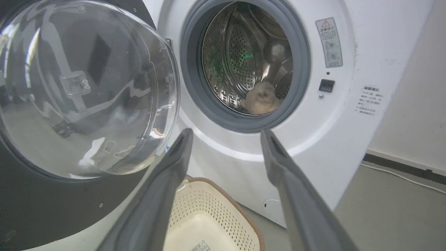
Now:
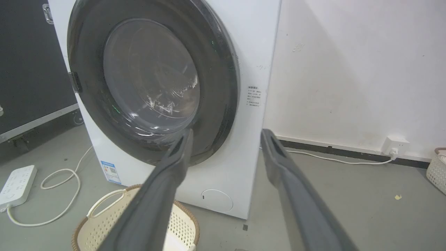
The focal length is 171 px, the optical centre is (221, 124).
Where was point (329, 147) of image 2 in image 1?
[428, 170]
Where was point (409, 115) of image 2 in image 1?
out of view
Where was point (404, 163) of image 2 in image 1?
out of view
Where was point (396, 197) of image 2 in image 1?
out of view
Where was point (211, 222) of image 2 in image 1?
[269, 234]
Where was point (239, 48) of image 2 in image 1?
[362, 33]
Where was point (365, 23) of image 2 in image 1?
out of view
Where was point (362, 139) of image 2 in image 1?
out of view
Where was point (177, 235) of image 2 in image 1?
[233, 239]
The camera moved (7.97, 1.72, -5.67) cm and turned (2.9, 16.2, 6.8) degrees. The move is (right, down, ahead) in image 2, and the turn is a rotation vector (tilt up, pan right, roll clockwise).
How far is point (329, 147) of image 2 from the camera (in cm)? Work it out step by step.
In image 1: (428, 170)
Lens distortion: too large to triangulate
Estimated depth ≈ 93.5 cm
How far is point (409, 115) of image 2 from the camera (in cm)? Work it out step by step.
In image 1: out of view, so can't triangulate
Estimated depth ≈ 78.3 cm
